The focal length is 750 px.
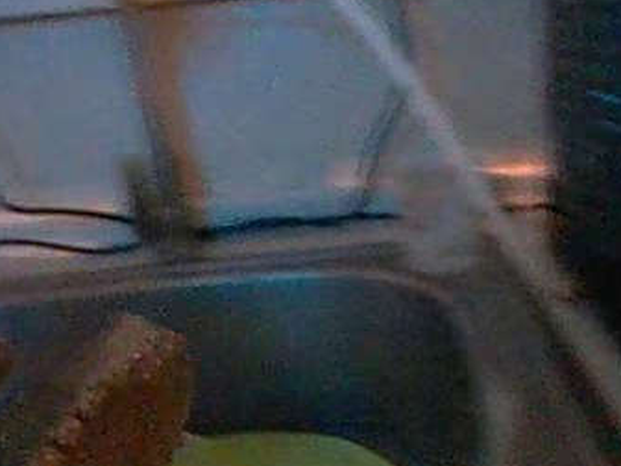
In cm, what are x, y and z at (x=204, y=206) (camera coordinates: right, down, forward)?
(-8.8, -2.1, 63.7)

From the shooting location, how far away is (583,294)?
1.499 ft

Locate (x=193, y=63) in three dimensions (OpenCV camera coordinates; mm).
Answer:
(-90, -130, 598)

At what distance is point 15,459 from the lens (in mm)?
67

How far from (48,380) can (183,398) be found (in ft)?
0.074

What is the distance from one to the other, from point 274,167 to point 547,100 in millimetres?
223

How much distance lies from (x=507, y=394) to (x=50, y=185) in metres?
0.441

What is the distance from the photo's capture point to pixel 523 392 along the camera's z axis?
0.370 meters

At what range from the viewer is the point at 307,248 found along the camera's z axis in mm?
616

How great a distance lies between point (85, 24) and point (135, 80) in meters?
0.052

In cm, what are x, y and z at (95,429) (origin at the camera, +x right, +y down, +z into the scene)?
(-2.2, 2.0, 7.5)

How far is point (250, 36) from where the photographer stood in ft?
1.909

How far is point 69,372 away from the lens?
0.082 metres

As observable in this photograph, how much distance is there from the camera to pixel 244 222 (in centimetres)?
63.5

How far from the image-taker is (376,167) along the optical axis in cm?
60.6

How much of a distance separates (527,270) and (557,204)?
2.30 inches

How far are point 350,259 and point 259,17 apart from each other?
0.638 feet

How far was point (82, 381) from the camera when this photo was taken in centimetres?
7.9
